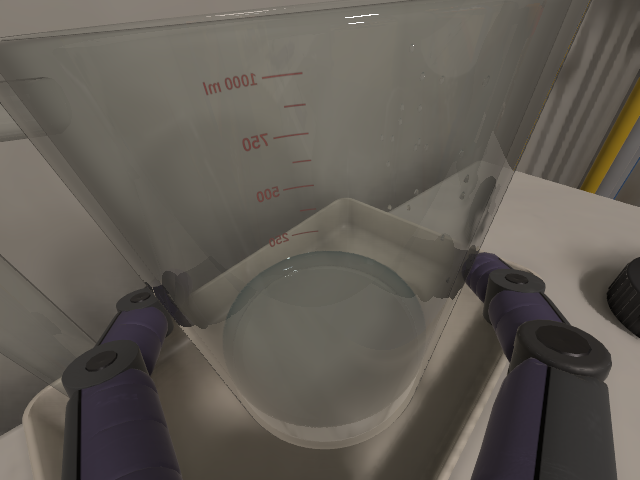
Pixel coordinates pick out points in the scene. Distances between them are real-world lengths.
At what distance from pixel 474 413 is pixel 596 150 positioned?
1.09 meters

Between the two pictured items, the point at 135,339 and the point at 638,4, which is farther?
the point at 638,4

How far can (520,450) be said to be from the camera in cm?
5.2

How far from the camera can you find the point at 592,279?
0.19 meters

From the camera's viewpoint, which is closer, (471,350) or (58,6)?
(58,6)

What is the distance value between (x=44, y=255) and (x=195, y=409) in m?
0.11

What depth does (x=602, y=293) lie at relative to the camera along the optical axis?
0.18 m

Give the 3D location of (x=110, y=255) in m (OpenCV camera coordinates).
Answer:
(-0.118, 0.009, 0.168)

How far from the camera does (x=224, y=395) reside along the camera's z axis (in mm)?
146

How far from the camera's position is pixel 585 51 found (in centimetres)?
45.9

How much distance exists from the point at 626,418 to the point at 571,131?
685 mm

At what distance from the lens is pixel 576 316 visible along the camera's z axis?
168 millimetres

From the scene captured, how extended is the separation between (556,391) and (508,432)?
0.01m

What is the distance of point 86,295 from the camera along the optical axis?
16.9 centimetres

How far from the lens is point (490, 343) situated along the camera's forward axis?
15.6 centimetres

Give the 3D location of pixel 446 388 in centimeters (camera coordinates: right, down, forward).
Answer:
(6.0, 7.0, 14.0)

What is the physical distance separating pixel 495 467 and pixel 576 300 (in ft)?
0.57

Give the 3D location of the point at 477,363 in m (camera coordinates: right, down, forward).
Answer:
(0.079, 0.062, 0.148)

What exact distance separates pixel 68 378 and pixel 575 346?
12.7cm

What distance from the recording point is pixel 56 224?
5.73 inches

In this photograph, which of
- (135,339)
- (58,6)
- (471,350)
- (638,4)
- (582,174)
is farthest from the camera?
(582,174)

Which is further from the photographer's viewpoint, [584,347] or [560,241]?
[560,241]

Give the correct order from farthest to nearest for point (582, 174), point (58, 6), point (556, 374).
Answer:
point (582, 174)
point (58, 6)
point (556, 374)
